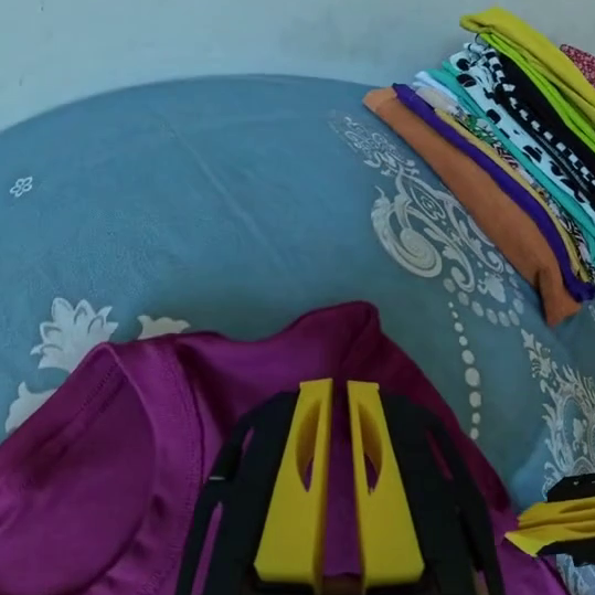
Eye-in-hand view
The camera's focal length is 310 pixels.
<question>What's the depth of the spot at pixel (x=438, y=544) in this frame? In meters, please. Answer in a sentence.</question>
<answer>In camera coordinates, the spot at pixel (x=438, y=544) has a depth of 0.049 meters.</answer>
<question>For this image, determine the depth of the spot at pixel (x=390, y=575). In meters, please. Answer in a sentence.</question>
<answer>Measured from the camera, the spot at pixel (x=390, y=575) is 0.044 meters away.</answer>
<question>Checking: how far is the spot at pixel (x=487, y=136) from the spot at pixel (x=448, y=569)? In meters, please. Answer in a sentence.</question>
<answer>As the crow flies, the spot at pixel (x=487, y=136) to the spot at pixel (x=448, y=569) is 0.539 meters.</answer>
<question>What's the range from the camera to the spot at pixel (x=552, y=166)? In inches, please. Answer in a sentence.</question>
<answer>The distance between the lens and the spot at pixel (x=552, y=166) is 13.5 inches.</answer>
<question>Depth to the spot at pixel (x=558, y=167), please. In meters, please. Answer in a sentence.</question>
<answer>The spot at pixel (x=558, y=167) sits 0.337 meters from the camera.</answer>
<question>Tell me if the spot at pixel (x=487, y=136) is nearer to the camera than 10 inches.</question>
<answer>No</answer>
